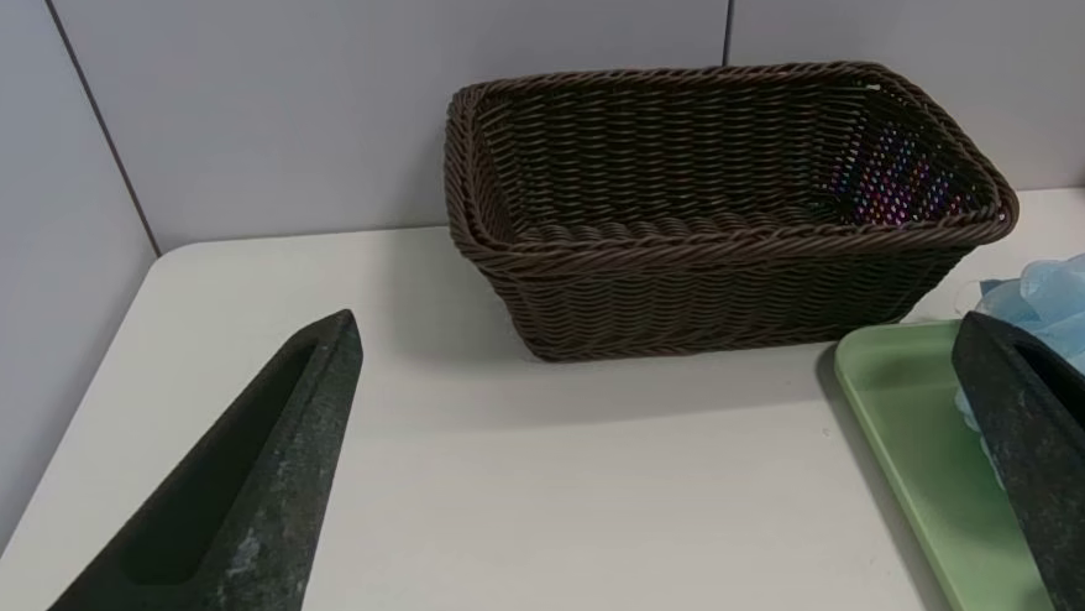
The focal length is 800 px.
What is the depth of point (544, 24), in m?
0.499
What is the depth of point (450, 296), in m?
0.518
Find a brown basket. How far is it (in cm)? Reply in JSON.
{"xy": [723, 205], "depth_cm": 57.4}
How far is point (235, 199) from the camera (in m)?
0.555
